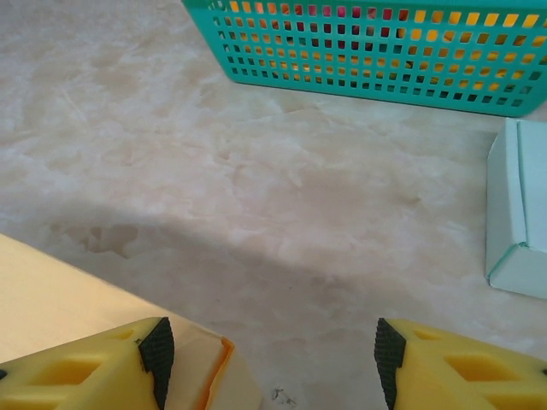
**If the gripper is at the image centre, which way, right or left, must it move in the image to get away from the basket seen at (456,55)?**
left

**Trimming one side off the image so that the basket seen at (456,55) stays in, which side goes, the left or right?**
left

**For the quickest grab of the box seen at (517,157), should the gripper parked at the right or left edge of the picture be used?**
right

